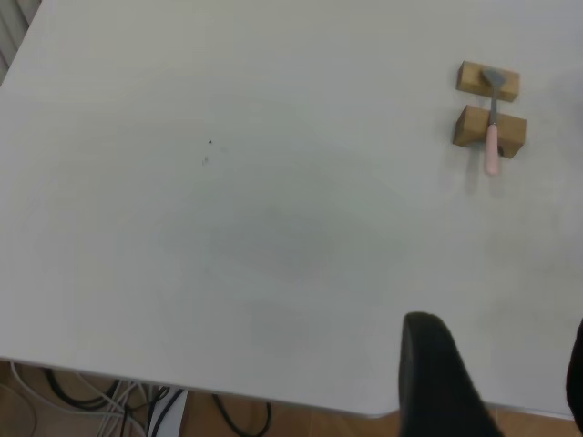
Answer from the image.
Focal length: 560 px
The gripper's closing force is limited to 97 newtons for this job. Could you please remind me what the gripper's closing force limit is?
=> 97 newtons
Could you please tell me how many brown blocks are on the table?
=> Two blocks
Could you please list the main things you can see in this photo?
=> White table, brown blocks, small utensil, cables, black gripper fingers
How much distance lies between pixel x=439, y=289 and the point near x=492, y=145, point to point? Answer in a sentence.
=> The real-world distance between pixel x=439, y=289 and the point near x=492, y=145 is approximately 14.7 cm.
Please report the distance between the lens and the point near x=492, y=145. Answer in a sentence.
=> Judging by eye, the point near x=492, y=145 is 53.0 cm from the camera.
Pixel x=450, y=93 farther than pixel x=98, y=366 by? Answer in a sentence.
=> Relative to the camera, pixel x=450, y=93 is deeper than pixel x=98, y=366 by 15.0 cm.
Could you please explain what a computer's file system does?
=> A file system organises how data is stored, named and retrieved on a storage device.
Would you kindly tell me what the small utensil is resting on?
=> The small utensil is resting on the brown blocks.
